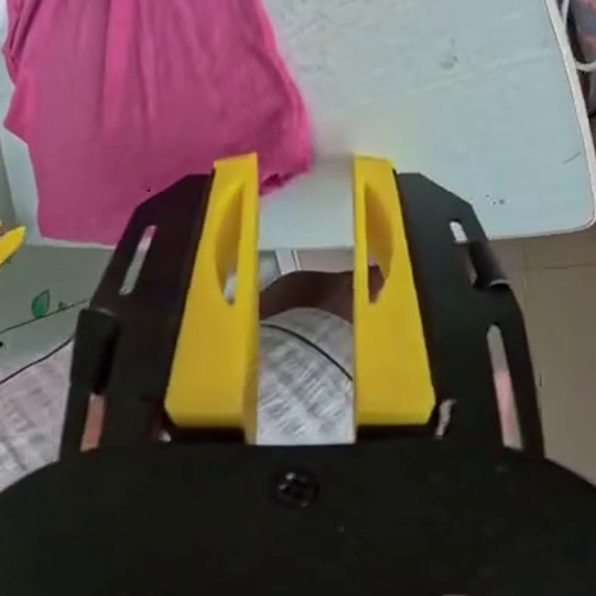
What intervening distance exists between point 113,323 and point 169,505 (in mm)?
37

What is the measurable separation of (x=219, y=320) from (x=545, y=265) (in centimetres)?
96.0

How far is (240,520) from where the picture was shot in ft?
0.170

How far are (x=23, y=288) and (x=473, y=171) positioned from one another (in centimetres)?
103.2

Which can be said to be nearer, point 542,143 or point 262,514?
point 262,514

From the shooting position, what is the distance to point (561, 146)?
0.400ft

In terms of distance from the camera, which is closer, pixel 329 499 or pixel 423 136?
pixel 329 499

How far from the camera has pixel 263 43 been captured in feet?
0.552

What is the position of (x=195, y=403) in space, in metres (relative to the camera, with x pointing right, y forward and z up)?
(-0.016, 0.070, -0.018)

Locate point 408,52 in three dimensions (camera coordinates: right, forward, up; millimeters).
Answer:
(44, 138, 91)

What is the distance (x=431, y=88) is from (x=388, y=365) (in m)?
0.117

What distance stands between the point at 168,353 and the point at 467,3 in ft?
0.476

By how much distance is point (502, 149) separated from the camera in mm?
135

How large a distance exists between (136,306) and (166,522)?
0.042 m

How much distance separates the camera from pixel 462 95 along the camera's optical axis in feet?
0.440

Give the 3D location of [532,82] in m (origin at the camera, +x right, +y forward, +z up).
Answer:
(0.082, 0.117, 0.068)

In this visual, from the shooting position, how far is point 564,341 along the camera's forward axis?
90.6cm

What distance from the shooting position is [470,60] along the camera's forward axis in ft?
0.413

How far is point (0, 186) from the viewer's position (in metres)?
0.808

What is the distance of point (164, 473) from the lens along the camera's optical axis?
0.056 meters
